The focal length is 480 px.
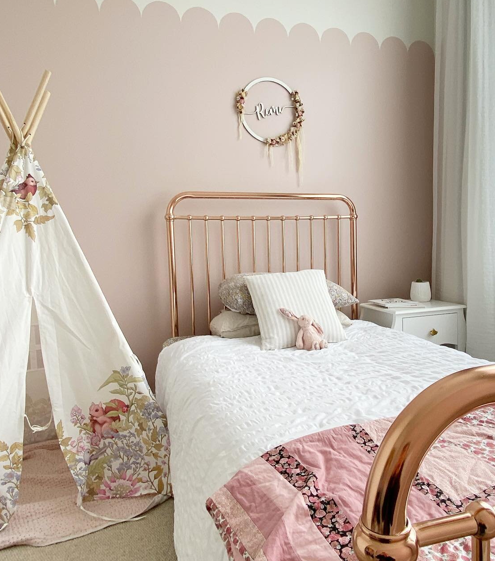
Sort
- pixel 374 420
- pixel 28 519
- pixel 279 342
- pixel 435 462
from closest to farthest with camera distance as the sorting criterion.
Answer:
pixel 435 462 → pixel 374 420 → pixel 28 519 → pixel 279 342

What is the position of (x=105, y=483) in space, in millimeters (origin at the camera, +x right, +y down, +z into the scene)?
(-548, 791, 1854)

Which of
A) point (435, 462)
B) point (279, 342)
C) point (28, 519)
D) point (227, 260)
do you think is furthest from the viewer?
point (227, 260)

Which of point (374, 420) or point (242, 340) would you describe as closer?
point (374, 420)

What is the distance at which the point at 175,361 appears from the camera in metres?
2.03

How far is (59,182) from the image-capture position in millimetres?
2444

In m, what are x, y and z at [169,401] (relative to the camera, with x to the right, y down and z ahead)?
(-0.29, 0.46, 1.81)

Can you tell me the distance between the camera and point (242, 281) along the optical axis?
236 cm

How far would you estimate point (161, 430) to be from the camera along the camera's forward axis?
74.5 inches

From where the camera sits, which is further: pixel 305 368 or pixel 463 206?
pixel 463 206

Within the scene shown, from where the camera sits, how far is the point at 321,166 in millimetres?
2854

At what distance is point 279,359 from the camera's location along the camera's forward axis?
6.19ft

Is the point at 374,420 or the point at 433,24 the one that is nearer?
the point at 374,420

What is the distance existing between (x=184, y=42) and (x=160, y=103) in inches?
13.6

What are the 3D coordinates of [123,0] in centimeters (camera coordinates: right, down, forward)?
(-61, -140, 248)

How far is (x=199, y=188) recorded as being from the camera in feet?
8.67

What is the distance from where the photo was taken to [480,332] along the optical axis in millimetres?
2556

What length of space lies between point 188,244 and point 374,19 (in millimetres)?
1770

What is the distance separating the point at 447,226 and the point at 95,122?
6.81ft

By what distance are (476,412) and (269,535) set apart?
2.31 ft

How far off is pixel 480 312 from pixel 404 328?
1.45 feet

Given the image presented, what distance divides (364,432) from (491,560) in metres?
0.47

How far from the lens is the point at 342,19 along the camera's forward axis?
2825 millimetres
